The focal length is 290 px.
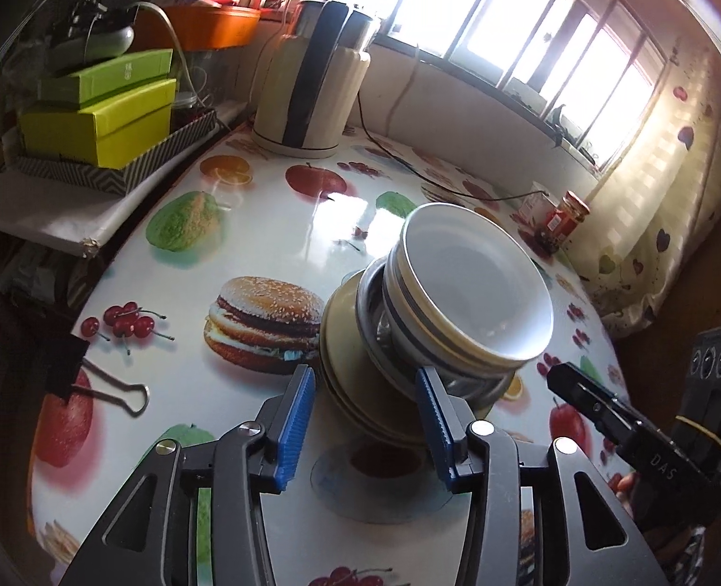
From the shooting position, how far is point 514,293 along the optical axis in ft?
0.583

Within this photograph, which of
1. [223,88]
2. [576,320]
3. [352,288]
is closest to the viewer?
[352,288]

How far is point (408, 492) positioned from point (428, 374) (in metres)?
0.123

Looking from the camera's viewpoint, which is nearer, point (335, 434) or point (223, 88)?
point (335, 434)

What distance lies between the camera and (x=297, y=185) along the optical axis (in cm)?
33.4

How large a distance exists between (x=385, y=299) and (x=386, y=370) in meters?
0.039

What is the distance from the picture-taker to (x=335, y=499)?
148 millimetres

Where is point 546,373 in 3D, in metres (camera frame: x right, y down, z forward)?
(0.221, 0.095, 0.286)

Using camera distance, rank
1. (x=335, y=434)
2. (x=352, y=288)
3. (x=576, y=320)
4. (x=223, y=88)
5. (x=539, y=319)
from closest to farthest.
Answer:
(x=539, y=319) → (x=335, y=434) → (x=352, y=288) → (x=576, y=320) → (x=223, y=88)

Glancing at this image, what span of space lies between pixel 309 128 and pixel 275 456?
0.395 metres

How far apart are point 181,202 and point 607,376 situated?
2.117 feet

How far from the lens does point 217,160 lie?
1.038 ft

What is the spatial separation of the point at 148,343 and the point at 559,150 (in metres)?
0.864

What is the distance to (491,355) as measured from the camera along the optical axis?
0.394ft

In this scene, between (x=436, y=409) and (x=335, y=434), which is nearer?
(x=436, y=409)

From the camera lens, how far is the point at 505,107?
0.500 metres

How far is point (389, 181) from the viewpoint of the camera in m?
0.426

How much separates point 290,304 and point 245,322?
40 millimetres

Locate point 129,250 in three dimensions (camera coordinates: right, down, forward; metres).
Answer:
(-0.207, -0.039, 0.198)

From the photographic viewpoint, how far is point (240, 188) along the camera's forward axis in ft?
0.969

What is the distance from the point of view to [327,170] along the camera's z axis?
382 millimetres

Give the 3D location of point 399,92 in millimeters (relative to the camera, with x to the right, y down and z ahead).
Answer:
(80, -422, 503)
